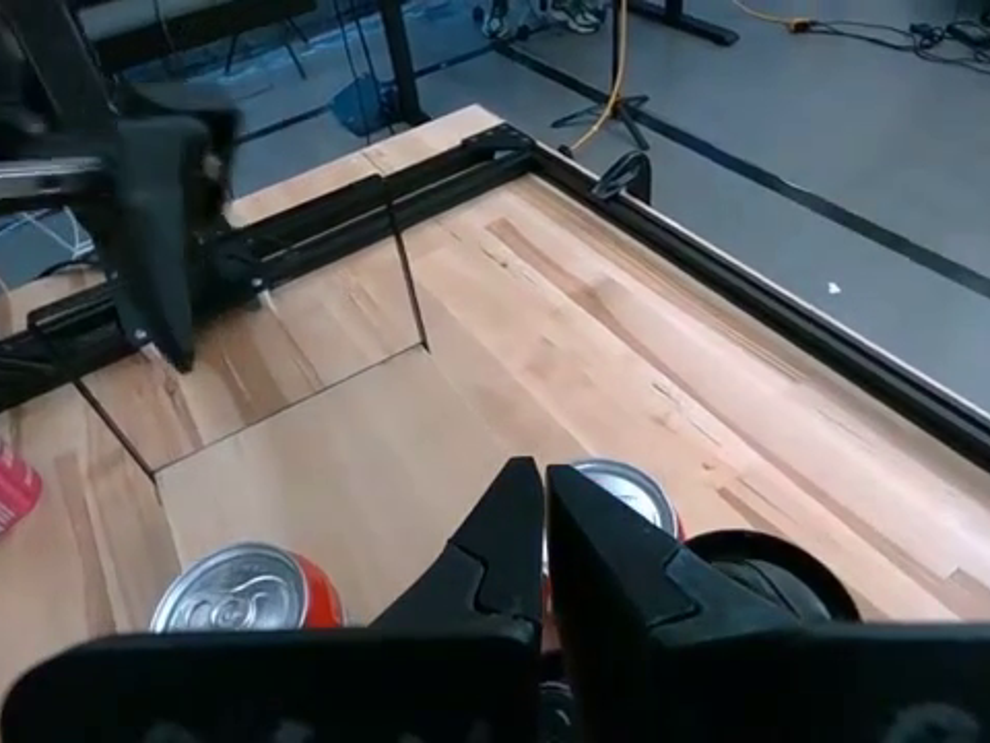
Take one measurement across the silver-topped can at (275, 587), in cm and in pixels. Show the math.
Real span ≈ 5.6 cm
Opposite edges: (170, 587), (333, 587)
Span in pixels = 333 - 170 = 163 px
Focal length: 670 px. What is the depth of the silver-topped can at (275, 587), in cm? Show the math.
Depth = focal length * real span / span in pixels = 670 * 5.6 / 163 = 23.0 cm
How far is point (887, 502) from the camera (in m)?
0.41
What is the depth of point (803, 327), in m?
0.50
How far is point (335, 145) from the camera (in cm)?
270.5
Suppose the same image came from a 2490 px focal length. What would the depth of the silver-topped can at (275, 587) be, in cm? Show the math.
Depth = focal length * real span / span in pixels = 2490 * 5.6 / 163 = 85.5 cm
